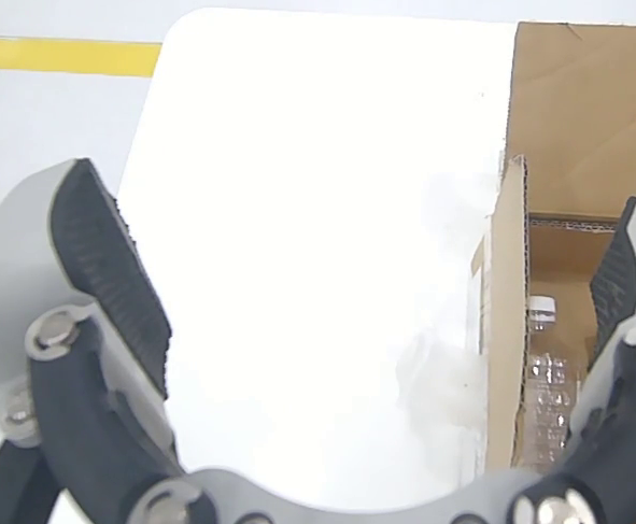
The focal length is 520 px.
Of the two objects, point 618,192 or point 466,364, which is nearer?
point 618,192

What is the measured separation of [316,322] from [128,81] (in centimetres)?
106.8

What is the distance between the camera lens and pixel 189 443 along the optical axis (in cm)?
49.2

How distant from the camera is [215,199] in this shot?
53.2cm

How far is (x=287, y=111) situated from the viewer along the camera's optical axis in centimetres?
53.8

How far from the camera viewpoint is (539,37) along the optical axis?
0.28m

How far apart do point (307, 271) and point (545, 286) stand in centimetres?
22.0

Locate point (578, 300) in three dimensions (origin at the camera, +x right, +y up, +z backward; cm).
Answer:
(23.4, -3.6, -45.3)

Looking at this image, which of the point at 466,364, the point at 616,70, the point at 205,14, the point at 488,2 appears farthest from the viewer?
the point at 488,2

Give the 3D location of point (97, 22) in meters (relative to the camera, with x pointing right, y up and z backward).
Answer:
(-0.600, 0.642, -1.350)

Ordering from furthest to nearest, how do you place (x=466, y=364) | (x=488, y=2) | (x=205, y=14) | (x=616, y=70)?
(x=488, y=2) → (x=205, y=14) → (x=466, y=364) → (x=616, y=70)

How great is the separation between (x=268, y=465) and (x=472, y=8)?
46.02 inches

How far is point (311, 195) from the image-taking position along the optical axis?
517 millimetres

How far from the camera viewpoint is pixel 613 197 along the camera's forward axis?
0.997ft

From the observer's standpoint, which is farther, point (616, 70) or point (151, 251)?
point (151, 251)

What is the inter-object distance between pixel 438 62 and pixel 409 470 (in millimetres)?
396

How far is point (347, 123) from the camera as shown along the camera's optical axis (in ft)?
1.73

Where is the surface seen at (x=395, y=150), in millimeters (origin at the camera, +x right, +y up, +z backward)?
(79, 113, -513)

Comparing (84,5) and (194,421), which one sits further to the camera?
(84,5)

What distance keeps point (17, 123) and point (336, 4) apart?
2.841ft

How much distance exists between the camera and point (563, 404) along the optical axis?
1.376ft

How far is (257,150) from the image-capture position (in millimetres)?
535

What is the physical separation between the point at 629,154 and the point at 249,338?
1.162 feet
